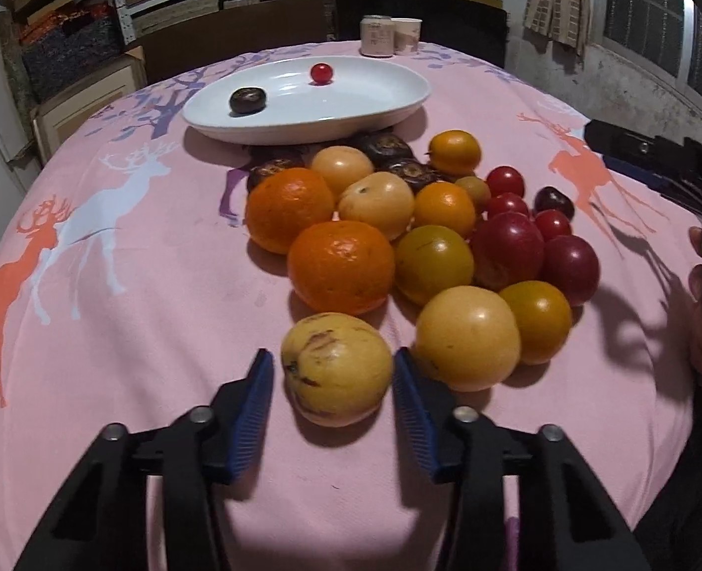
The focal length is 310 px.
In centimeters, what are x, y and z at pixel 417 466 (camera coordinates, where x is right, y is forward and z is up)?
(2.6, 9.9, -6.8)

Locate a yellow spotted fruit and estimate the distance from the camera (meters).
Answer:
(337, 369), 0.091 meters

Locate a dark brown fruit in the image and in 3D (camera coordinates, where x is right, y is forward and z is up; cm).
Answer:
(248, 99), at (-10.3, 25.9, 19.1)

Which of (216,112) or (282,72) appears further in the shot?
(282,72)

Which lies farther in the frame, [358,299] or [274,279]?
[274,279]

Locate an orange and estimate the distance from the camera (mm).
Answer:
[340, 266], 115 mm

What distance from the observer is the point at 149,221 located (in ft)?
0.590

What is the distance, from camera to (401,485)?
0.309ft

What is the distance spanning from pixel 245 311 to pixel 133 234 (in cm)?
11.2

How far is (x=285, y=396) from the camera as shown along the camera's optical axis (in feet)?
0.380

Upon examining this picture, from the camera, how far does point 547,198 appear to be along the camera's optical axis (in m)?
0.173

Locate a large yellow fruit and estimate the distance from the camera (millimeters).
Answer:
(468, 336), 92 millimeters

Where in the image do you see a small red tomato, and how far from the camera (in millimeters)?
(320, 73), 312 millimeters

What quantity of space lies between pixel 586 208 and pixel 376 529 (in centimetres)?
26.7

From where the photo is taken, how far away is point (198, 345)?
0.408ft

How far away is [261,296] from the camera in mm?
146

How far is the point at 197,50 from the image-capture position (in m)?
0.895

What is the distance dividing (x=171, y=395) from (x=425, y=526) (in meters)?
0.112

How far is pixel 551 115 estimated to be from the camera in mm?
335

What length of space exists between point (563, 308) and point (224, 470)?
0.134 meters

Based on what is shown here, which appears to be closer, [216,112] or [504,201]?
[504,201]

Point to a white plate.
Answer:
(407, 98)

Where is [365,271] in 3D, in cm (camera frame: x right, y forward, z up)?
(0.6, 11.8, 0.5)
